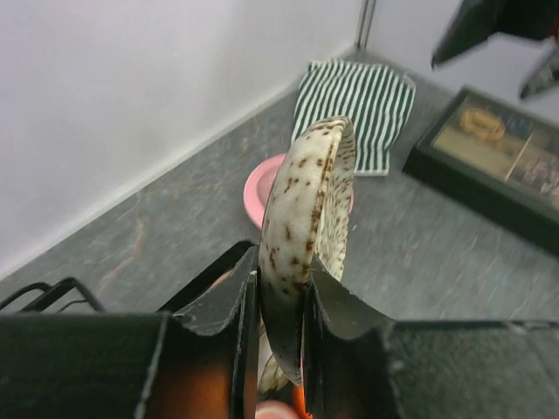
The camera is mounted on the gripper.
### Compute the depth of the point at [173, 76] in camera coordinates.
About 60.3 cm.

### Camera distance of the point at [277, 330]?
About 11.6 cm.

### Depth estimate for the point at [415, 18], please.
About 85.9 cm.

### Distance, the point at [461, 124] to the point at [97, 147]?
About 68.0 cm.

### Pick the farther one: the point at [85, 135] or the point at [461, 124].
The point at [461, 124].

